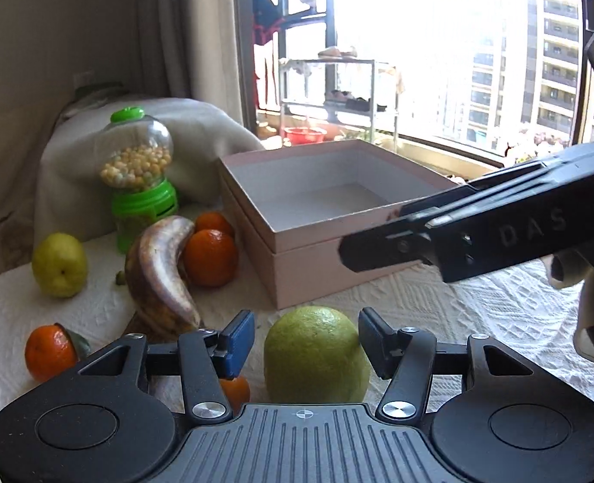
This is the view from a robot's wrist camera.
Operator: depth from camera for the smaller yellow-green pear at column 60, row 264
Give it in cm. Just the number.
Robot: 22.9
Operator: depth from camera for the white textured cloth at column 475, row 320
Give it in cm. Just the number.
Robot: 21.9
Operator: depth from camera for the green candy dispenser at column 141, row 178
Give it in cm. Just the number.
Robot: 28.4
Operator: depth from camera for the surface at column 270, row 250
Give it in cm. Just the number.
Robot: 22.0
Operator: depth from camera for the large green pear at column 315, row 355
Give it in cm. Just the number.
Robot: 11.4
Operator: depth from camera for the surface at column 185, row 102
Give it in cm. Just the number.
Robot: 40.5
